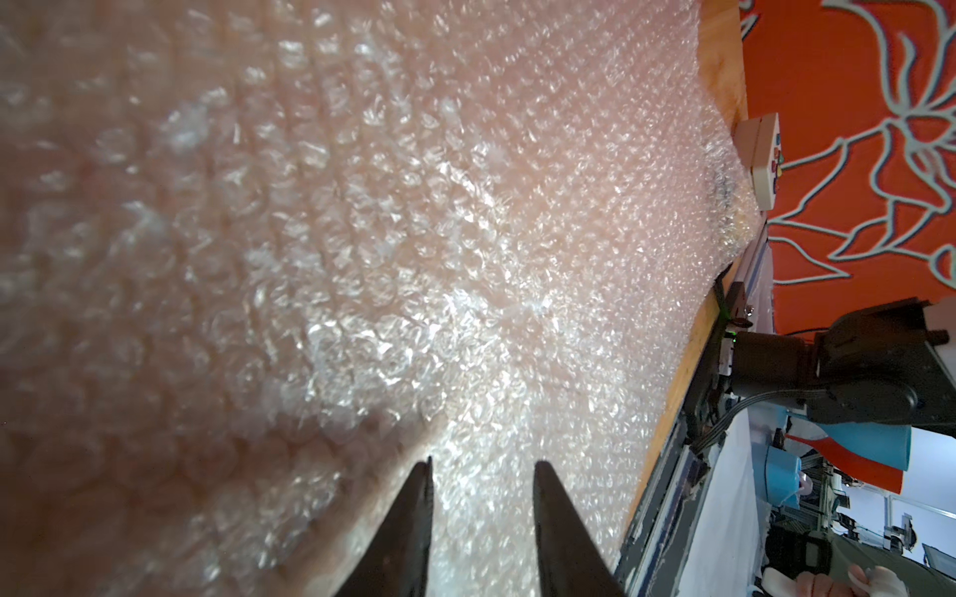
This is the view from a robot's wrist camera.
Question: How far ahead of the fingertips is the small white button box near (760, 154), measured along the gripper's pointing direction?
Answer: Roughly 11.8 in

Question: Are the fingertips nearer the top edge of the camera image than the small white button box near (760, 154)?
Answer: No

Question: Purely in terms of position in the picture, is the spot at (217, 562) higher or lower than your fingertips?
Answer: Lower

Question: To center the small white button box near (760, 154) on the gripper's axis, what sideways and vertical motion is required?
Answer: Right by 11.2 in; up by 1.9 in

